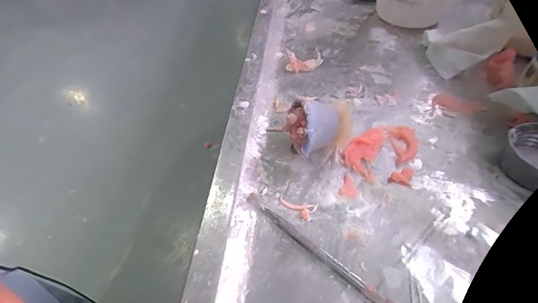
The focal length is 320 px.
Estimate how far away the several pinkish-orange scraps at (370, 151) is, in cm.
25.1
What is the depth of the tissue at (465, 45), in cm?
32.9
